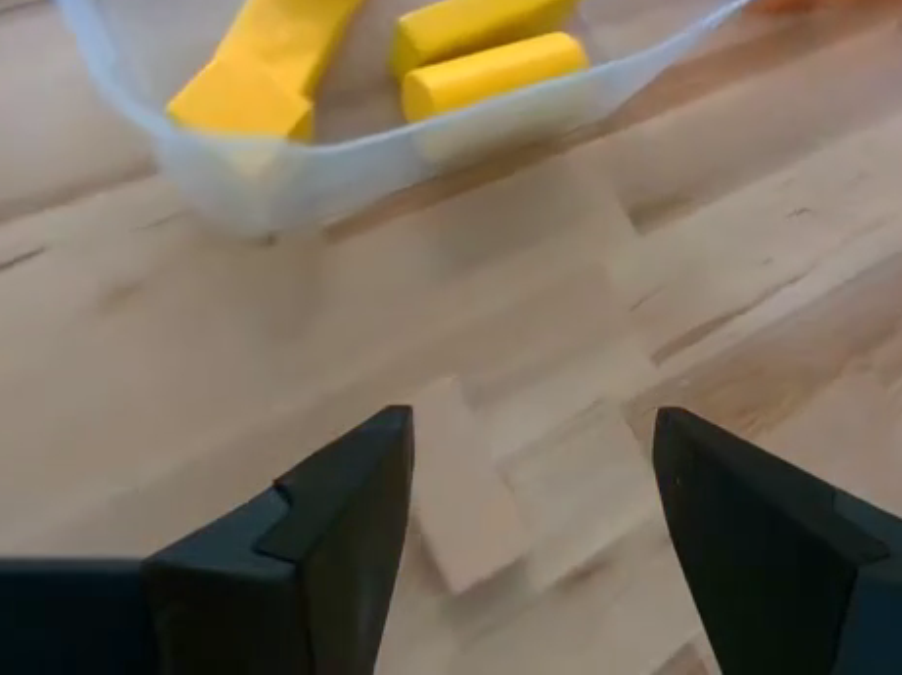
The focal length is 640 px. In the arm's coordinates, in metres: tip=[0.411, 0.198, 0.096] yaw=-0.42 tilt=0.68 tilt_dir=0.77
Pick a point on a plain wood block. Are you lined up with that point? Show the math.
Plain wood block: at (468, 515)
Spot straight below the gripper: (426, 471)
Gap right in the image ~ 0.014 m
Gap up in the image ~ -0.014 m
Image right, in the arm's axes = (cos(yaw), sin(yaw)) = (cos(-0.42), sin(-0.42)) = (0.913, -0.408)
Image up, in the arm's axes = (-sin(yaw), cos(yaw)) = (0.408, 0.913)
Move = gap right * image right + gap up * image up = 0.014 * (0.913, -0.408) + (-0.014) * (0.408, 0.913) = (0.007, -0.018) m
Target = tip + move = (0.411, 0.198) + (0.007, -0.018) = (0.418, 0.180) m
Distance to move = sqrt(0.007**2 + (-0.018)**2) = 0.019 m
Lined up (within 0.02 m)? 0.019 < 0.02, so yes
